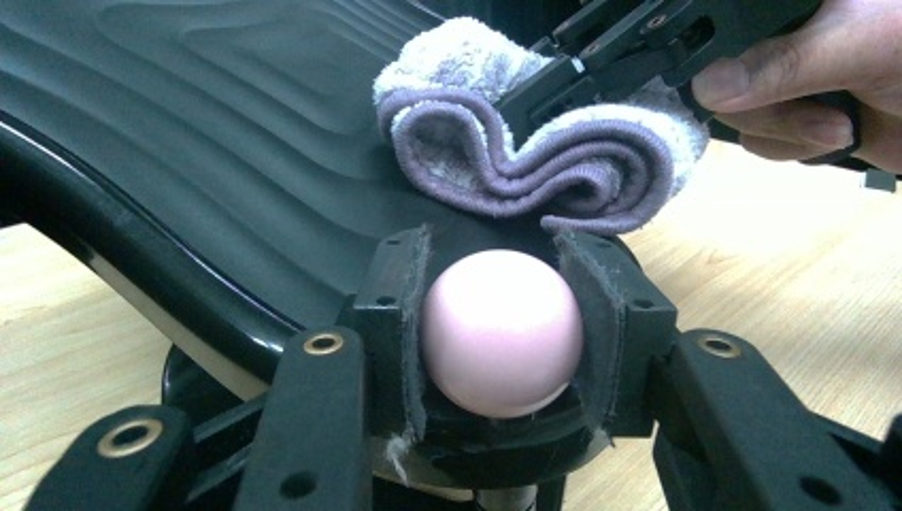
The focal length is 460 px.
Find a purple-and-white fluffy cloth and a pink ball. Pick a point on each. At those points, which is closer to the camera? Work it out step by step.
Purple-and-white fluffy cloth: pixel (596, 171), depth ≈ 15.3 cm
Pink ball: pixel (503, 320), depth ≈ 8.4 cm
Comparison: 8.4 < 15.3
Answer: pink ball
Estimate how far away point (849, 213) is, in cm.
37.1
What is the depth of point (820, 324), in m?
0.27
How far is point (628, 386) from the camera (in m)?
0.08
